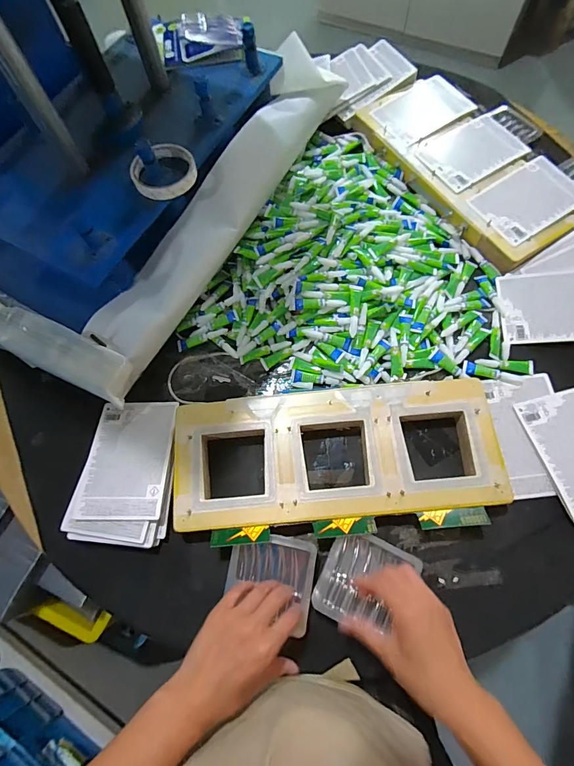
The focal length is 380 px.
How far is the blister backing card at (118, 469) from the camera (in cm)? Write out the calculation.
Opposite edges: (138, 403), (116, 521)
Physical size: about 16.8 cm
Apparent size = sqrt((138 - 116)^2 + (521 - 403)^2) = 120 px
Distance from the camera = focal length * physical size / apparent size = 380 * 16.8 / 120 = 53.2 cm
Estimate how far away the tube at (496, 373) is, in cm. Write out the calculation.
Opposite edges: (462, 364), (519, 378)
Physical size: about 8.5 cm
Apparent size = sqrt((519 - 462)^2 + (378 - 364)^2) = 59 px
Distance from the camera = focal length * physical size / apparent size = 380 * 8.5 / 59 = 54.7 cm
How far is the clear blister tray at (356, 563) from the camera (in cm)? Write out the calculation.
Opposite edges: (380, 539), (338, 623)
Physical size: about 11.2 cm
Apparent size = sqrt((380 - 338)^2 + (623 - 539)^2) = 94 px
Distance from the camera = focal length * physical size / apparent size = 380 * 11.2 / 94 = 45.3 cm
